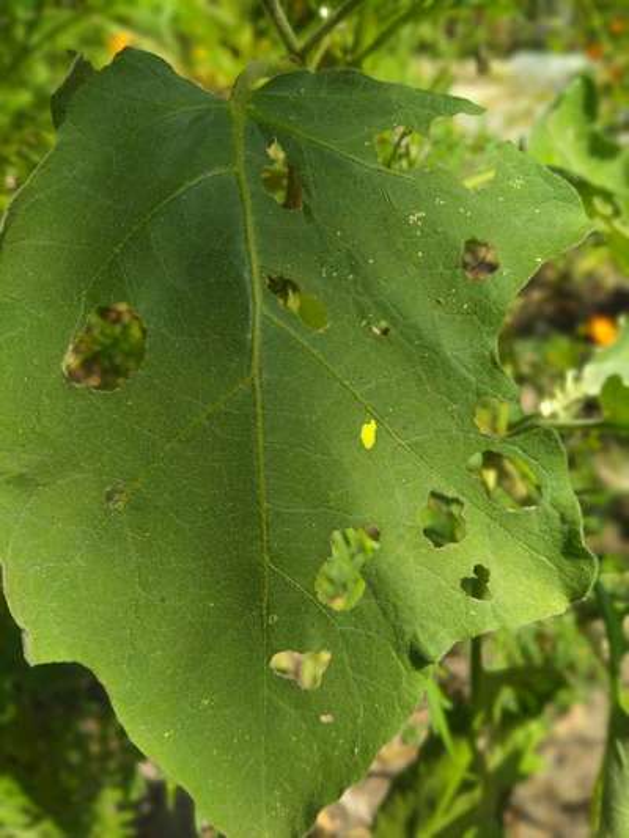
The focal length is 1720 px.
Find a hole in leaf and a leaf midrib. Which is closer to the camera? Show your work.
Hole in leaf: pixel (106, 348), depth ≈ 42.0 cm
Leaf midrib: pixel (255, 362), depth ≈ 34.7 cm
Depths: 34.7 < 42.0
Closer to the camera: leaf midrib
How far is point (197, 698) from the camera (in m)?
0.341
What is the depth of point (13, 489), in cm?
33.5
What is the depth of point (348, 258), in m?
0.356
